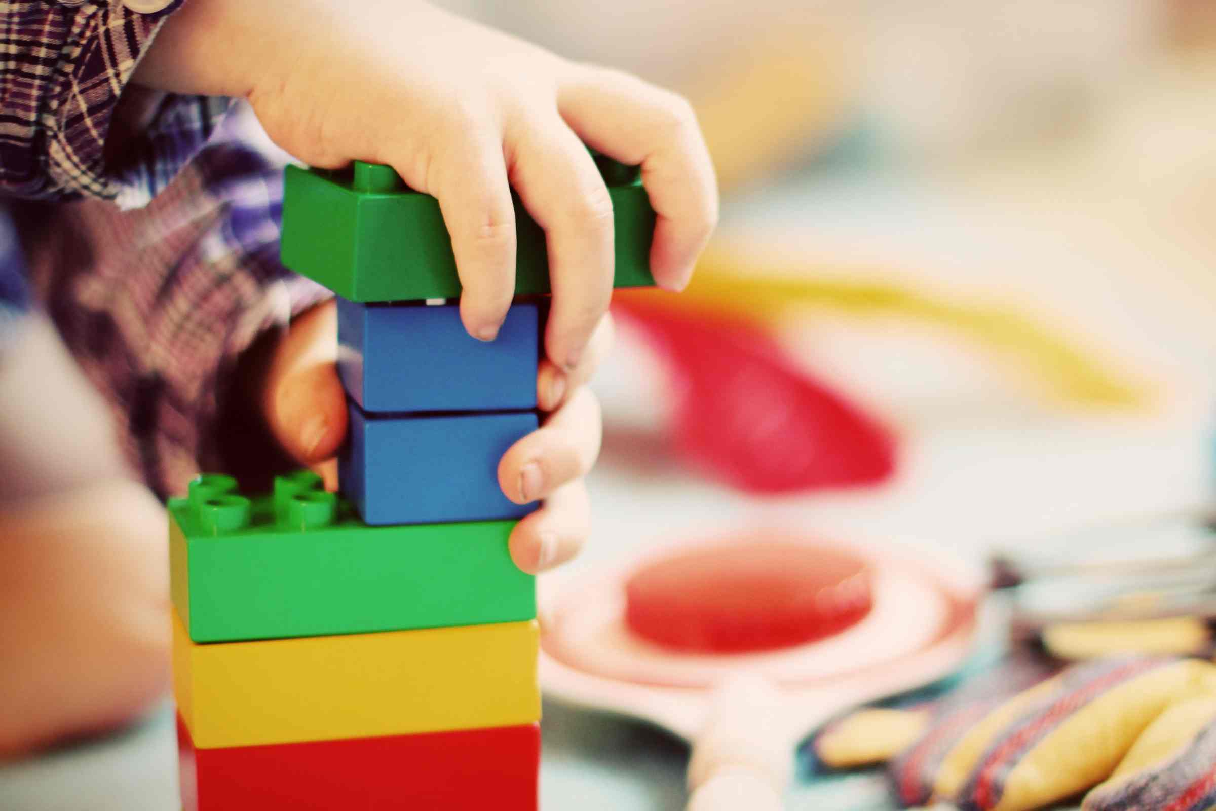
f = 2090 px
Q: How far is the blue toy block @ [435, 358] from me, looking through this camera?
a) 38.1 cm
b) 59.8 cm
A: a
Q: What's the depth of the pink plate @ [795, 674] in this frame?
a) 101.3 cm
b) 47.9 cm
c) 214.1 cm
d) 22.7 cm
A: b
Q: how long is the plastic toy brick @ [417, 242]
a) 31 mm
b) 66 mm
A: b
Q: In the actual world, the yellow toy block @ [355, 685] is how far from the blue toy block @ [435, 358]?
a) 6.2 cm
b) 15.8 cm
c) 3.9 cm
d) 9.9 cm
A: a
